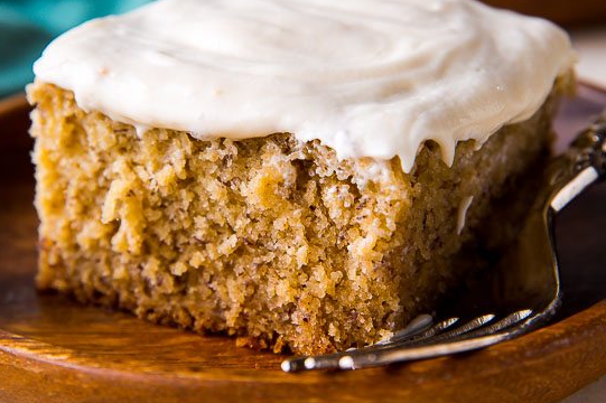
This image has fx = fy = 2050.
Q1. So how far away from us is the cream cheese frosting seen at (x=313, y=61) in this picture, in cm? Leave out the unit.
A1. 32.8

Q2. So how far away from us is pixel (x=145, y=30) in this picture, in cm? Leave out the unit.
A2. 34.2

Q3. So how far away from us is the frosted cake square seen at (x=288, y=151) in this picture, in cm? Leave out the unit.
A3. 31.7

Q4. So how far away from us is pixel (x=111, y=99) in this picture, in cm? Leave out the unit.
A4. 32.4

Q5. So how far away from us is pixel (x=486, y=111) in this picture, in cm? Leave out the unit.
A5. 32.4

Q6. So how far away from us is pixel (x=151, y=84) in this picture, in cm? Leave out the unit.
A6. 32.2

